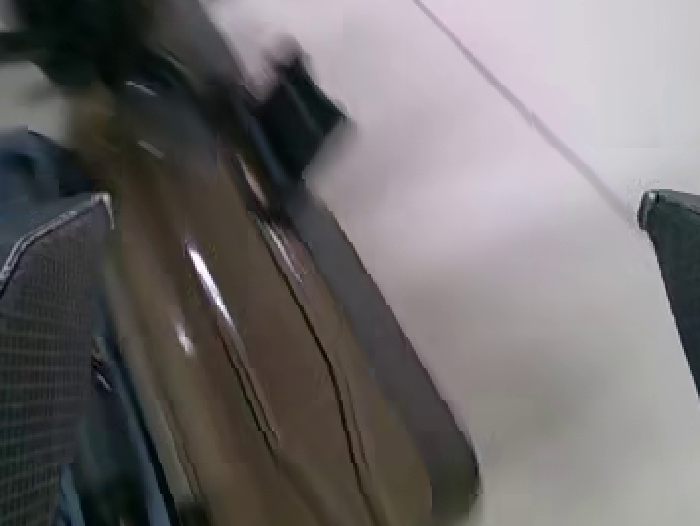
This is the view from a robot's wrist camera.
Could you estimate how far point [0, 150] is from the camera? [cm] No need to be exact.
It's about 28 centimetres away.
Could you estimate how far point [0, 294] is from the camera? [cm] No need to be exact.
It's about 7 centimetres away.
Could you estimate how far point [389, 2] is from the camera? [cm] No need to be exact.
It's about 38 centimetres away.
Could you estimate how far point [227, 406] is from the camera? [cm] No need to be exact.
It's about 23 centimetres away.
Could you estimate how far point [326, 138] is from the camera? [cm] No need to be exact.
It's about 25 centimetres away.
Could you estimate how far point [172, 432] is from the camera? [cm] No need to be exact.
It's about 23 centimetres away.
